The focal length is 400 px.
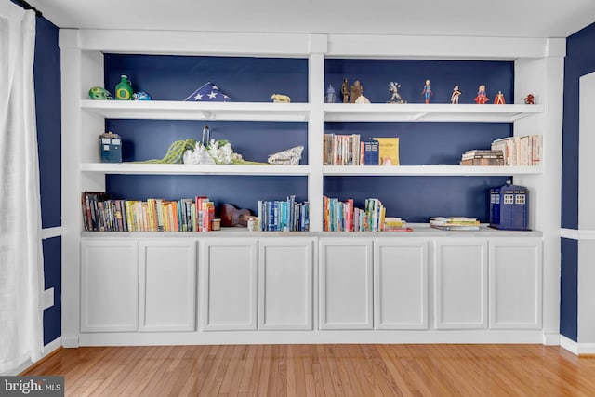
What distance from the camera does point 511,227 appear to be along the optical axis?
3.36m

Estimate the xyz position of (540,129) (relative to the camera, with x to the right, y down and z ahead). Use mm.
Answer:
(2021, -572, 3334)

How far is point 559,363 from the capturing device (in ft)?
9.62

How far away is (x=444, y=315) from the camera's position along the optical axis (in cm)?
324

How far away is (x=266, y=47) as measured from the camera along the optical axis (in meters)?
3.25

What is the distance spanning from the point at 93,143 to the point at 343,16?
89.4 inches

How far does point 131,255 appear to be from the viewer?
125 inches

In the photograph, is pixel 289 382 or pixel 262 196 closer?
pixel 289 382

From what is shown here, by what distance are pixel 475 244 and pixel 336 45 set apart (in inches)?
78.1

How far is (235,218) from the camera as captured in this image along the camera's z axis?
356 centimetres

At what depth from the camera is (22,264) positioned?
2.51 m

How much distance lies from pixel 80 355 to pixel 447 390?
2.62 m

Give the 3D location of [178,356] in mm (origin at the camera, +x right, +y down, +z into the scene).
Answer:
(-884, 1179, 2992)

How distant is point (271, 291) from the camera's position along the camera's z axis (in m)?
3.21

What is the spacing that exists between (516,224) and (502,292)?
1.90ft

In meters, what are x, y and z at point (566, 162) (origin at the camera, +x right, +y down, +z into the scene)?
(2.18, -0.29, 3.25)

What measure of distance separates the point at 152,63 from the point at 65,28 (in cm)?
69

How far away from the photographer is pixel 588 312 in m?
3.09

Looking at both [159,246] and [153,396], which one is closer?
[153,396]

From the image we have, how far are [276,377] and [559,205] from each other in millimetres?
2635
